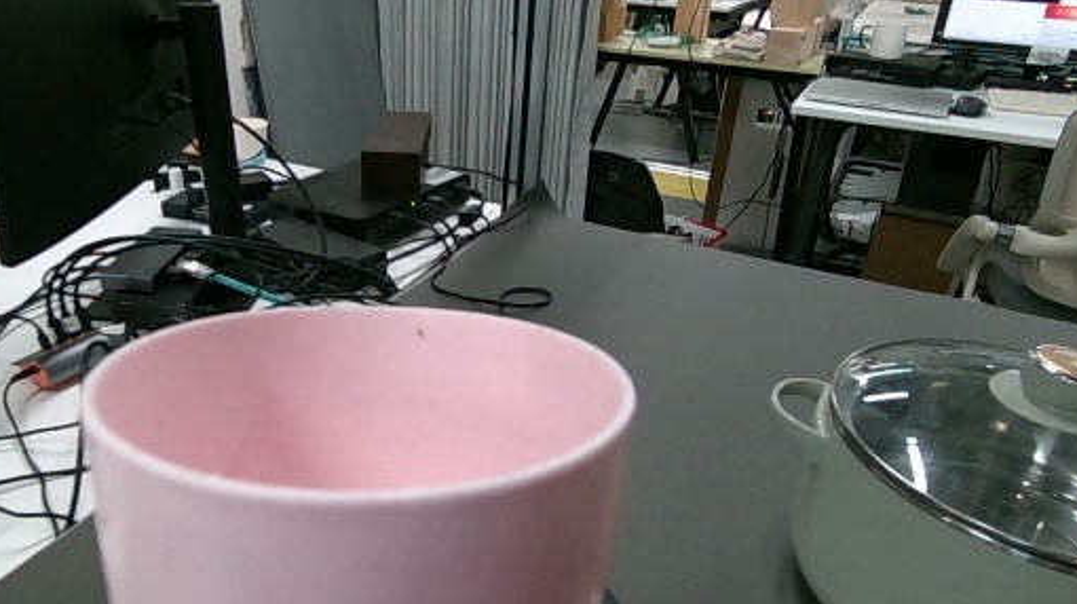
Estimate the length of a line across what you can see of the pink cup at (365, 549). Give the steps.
Actual span ≈ 5.8 cm
Endpoints: (102, 549), (609, 549)
Apparent span = 609 - 102 = 507 px
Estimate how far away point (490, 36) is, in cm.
234.6
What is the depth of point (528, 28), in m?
1.11
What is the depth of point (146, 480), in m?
0.08
